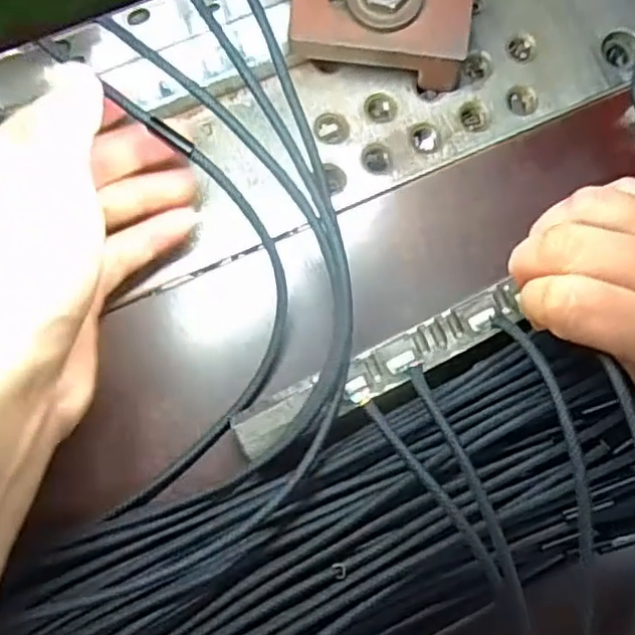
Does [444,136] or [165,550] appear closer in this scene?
[165,550]

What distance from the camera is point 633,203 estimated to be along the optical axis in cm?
22.7

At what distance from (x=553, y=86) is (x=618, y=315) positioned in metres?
0.144

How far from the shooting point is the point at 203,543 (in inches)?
10.04

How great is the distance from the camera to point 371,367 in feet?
0.869

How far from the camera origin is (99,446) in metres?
0.269

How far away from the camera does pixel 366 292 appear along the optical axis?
35.6cm

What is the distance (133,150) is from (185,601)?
17.4cm

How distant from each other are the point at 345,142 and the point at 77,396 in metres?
0.162

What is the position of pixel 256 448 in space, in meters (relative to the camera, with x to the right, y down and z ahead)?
(-0.023, 0.051, 0.257)

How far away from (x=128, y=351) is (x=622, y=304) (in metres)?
0.189

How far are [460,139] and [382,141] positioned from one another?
36 mm

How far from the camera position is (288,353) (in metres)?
0.288

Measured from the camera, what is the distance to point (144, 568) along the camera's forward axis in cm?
25.5

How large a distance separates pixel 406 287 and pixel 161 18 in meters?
0.175

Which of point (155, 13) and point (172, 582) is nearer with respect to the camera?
point (172, 582)

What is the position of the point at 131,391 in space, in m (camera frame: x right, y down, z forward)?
(-0.077, 0.030, 0.275)

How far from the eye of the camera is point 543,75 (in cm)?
30.8

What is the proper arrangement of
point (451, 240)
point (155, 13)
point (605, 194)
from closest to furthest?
1. point (605, 194)
2. point (155, 13)
3. point (451, 240)

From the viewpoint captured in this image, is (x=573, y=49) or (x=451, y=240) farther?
(x=451, y=240)

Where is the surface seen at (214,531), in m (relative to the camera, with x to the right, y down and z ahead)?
(-0.039, 0.082, 0.255)

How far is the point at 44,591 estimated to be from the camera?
249 mm

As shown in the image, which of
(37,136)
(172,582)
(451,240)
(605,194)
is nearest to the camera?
(37,136)
